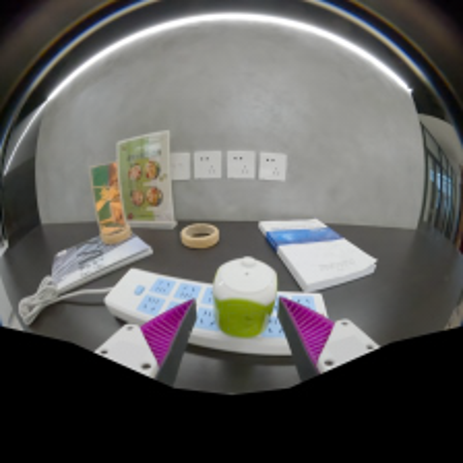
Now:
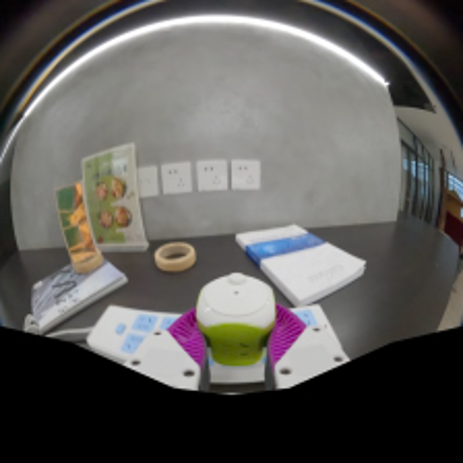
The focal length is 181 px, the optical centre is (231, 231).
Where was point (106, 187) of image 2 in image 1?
[140, 168]
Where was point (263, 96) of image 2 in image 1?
[291, 93]
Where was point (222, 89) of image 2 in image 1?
[252, 85]
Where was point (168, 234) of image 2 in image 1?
[196, 216]
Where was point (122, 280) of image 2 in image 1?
[148, 251]
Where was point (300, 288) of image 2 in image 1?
[310, 274]
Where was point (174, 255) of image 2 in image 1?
[199, 234]
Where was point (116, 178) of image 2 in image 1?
[151, 161]
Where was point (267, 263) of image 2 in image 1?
[283, 249]
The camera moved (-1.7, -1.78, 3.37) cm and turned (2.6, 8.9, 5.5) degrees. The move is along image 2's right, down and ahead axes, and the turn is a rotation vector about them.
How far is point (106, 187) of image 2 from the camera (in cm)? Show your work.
Match in image 1: (140, 168)
Lens distortion: too large to triangulate
Estimated depth ≈ 41.9 cm
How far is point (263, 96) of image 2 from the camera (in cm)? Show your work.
Match in image 1: (291, 93)
Lens distortion: too large to triangulate
Estimated depth ≈ 44.7 cm
